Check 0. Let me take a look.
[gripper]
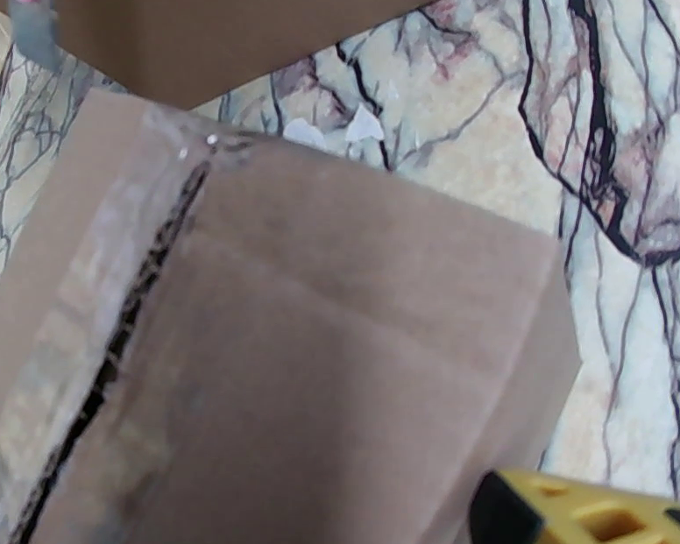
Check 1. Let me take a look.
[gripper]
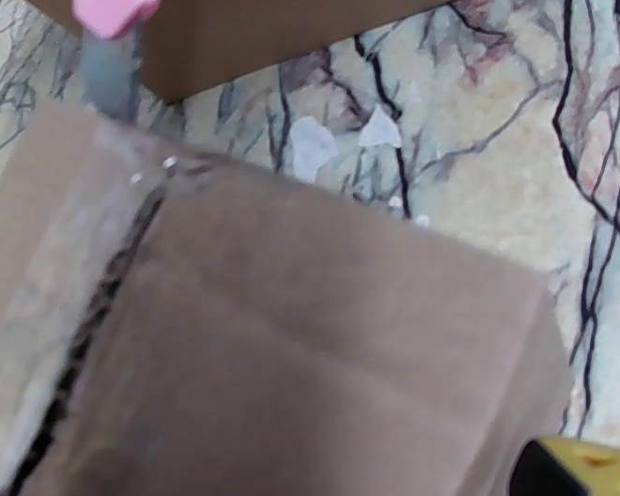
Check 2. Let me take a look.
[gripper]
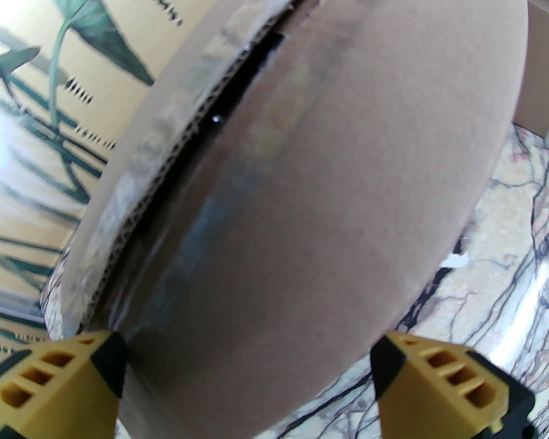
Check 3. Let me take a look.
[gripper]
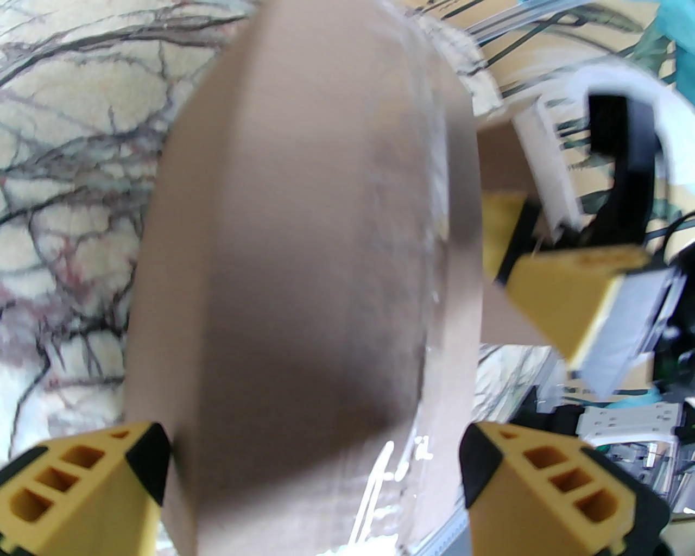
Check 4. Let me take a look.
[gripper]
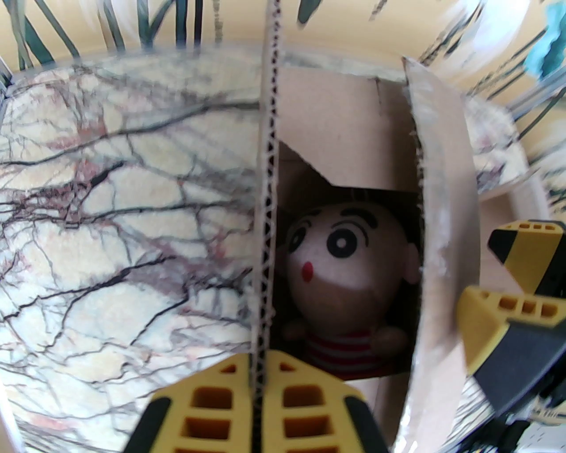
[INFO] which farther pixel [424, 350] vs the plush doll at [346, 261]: the plush doll at [346, 261]
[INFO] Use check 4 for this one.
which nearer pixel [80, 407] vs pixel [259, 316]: pixel [259, 316]
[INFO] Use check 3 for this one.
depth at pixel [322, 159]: 0.105m
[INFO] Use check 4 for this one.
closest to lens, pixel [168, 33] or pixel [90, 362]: pixel [90, 362]
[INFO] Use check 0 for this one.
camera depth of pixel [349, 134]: 0.304m
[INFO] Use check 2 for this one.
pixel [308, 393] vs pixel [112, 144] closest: pixel [308, 393]
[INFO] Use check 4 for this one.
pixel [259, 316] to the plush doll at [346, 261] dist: 0.088m
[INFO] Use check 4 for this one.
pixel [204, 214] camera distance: 0.322m
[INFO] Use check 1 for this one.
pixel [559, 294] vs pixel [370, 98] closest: pixel [559, 294]
